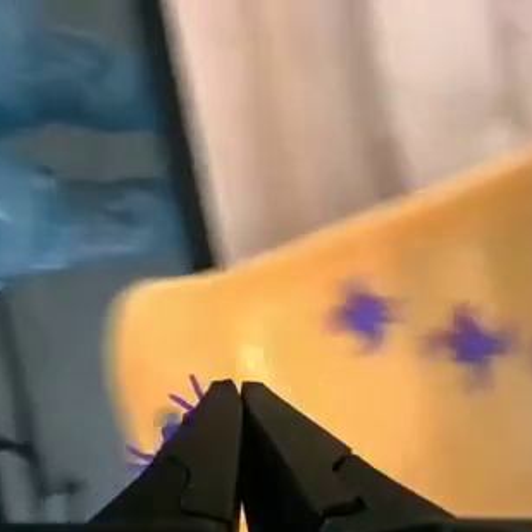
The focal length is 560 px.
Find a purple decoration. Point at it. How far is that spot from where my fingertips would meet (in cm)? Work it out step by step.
Where the fingertips would meet: at (245, 404), depth ≈ 10.9 cm
Purple decoration: at (362, 315), depth ≈ 23.7 cm
Forward = object depth - fingertip depth = 23.7 - 10.9 = 12.8 cm
Right of the fingertips ≈ 6.2 cm
Down from the fingertips ≈ -1.6 cm
Total distance = √(forward² + right² + down²) = √(12.8² + 6.2² + (-1.6)²) = 14.3 cm
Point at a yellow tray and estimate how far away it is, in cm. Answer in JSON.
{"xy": [488, 327], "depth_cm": 20.8}
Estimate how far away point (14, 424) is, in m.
1.752
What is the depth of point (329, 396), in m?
0.250
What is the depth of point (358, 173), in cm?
23.0
